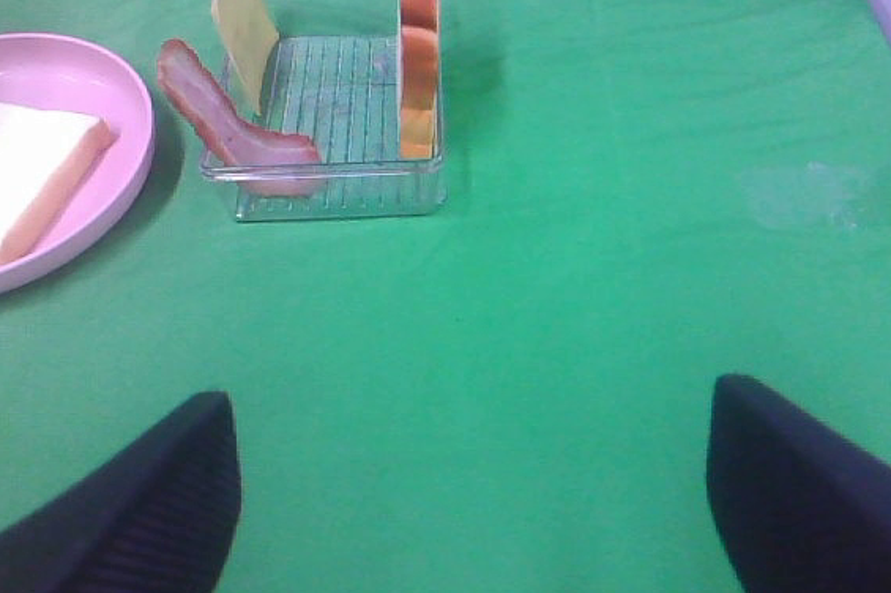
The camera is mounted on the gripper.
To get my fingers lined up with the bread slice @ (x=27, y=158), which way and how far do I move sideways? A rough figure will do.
0.24 metres left
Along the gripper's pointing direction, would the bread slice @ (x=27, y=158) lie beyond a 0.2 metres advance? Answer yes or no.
Yes
